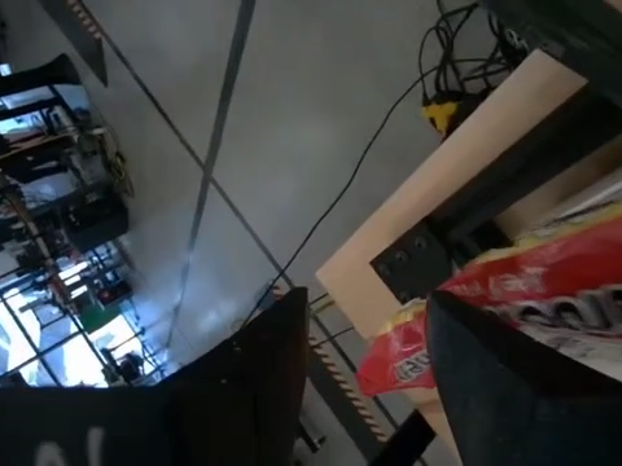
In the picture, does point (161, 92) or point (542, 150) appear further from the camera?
point (161, 92)

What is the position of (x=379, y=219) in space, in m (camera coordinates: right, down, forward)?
(0.043, -0.008, 0.261)

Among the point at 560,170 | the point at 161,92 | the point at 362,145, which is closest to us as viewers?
the point at 560,170

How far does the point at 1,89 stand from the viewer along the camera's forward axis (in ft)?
11.07

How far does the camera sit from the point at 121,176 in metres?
3.64

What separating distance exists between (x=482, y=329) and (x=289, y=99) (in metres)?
1.60

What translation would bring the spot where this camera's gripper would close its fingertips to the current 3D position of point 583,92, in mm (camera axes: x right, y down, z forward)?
(72, -66, 22)

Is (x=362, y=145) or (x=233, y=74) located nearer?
(x=362, y=145)

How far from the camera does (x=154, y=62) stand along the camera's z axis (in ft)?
7.46

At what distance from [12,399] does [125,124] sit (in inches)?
132.34

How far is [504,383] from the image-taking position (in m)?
0.07

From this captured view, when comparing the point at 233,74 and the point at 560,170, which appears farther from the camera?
the point at 233,74

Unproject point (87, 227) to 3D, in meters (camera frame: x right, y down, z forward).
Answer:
(-2.011, -0.051, 3.893)

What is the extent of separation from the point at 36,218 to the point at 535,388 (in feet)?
14.82

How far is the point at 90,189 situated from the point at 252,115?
2.64 metres

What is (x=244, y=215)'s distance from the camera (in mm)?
2307

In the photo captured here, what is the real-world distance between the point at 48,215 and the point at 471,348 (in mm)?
4490

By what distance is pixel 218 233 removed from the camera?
8.739 ft

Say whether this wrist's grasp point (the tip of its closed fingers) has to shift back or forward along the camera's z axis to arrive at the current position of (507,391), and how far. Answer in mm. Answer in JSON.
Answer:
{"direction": "back", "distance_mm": 44}

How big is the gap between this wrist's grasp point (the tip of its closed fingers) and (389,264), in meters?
0.13

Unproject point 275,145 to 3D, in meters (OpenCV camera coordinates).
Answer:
(-0.148, -0.369, 1.790)

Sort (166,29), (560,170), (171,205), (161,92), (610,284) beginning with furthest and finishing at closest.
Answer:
(171,205), (161,92), (166,29), (560,170), (610,284)

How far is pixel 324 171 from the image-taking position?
1.62 meters

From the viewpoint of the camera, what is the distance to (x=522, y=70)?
0.16 metres

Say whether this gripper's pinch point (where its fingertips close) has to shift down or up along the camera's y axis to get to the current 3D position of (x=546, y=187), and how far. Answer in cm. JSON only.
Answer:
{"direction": "up", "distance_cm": 3.8}

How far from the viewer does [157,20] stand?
2041 mm

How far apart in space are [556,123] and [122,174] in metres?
3.87
